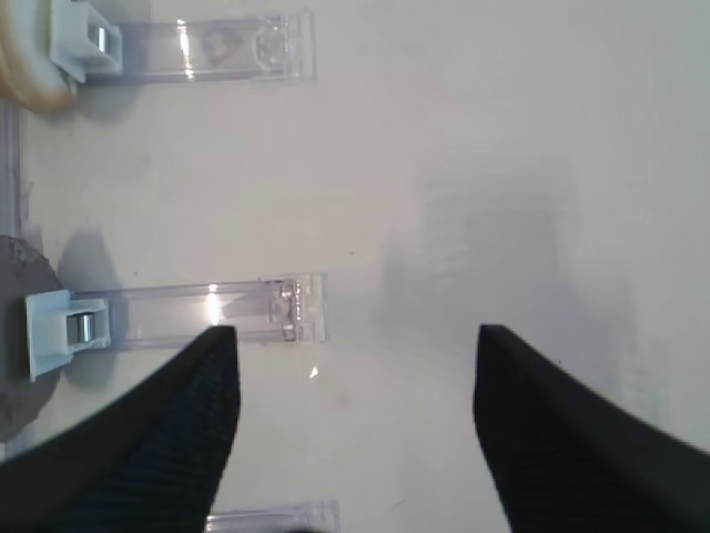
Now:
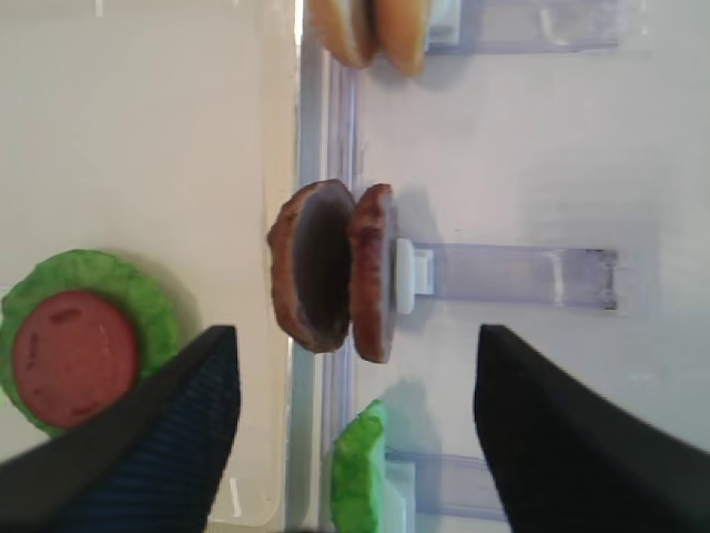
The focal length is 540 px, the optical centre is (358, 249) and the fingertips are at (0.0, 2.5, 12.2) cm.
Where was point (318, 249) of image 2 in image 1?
out of view
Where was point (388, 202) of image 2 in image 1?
[10, 255]
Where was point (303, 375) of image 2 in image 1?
out of view
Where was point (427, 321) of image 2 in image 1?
[110, 376]
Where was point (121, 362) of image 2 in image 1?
out of view
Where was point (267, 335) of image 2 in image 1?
out of view
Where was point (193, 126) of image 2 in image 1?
out of view
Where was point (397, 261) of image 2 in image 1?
[27, 319]
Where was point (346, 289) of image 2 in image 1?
out of view
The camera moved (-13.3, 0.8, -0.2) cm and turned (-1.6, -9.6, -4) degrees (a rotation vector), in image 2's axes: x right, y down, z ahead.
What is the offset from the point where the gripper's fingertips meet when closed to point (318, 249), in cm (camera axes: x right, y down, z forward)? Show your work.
Match in image 1: out of view, so can't triangulate
Depth by eye ≈ 26.3 cm
Right of the camera = (x − centre x) × depth / focal length = (318 − 358) × 26.3 / 540 = -1.9 cm
Down from the camera = (y − centre y) × depth / focal length = (249 − 249) × 26.3 / 540 = 0.0 cm
Offset = (right, down, depth) − fingertips = (-1.9, 0.0, 26.3) − (0.0, 2.5, 12.2) = (-1.9, -2.5, 14.1) cm
Between the fingers? no
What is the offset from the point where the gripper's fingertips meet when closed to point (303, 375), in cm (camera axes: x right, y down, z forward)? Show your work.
Match in image 1: out of view, so can't triangulate
Depth by eye ≈ 33.6 cm
Right of the camera = (x − centre x) × depth / focal length = (303 − 358) × 33.6 / 540 = -3.4 cm
Down from the camera = (y − centre y) × depth / focal length = (375 − 249) × 33.6 / 540 = 7.8 cm
Offset = (right, down, depth) − fingertips = (-3.4, 7.8, 33.6) − (0.0, 2.5, 12.2) = (-3.4, 5.3, 21.4) cm
Between the fingers? no
